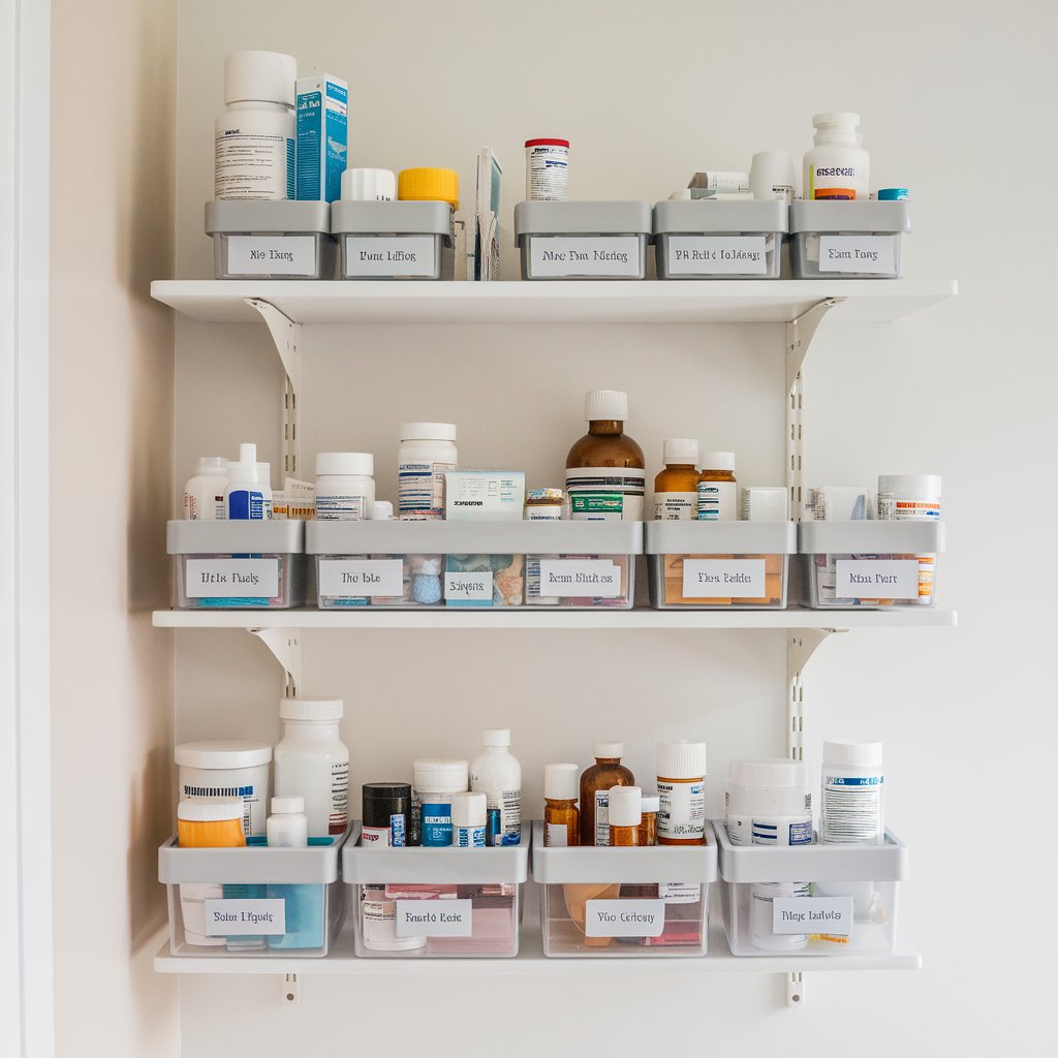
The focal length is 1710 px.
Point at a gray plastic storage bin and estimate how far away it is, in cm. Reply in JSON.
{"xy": [474, 565], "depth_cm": 153.0}
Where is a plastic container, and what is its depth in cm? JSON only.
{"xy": [257, 893], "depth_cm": 153.6}
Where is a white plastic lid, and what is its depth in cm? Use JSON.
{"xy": [222, 753], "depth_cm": 156.3}
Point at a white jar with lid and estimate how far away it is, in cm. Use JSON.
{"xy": [425, 469], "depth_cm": 154.2}
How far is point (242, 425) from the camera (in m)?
1.687
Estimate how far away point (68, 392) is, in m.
1.435
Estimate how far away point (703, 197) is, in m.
1.550
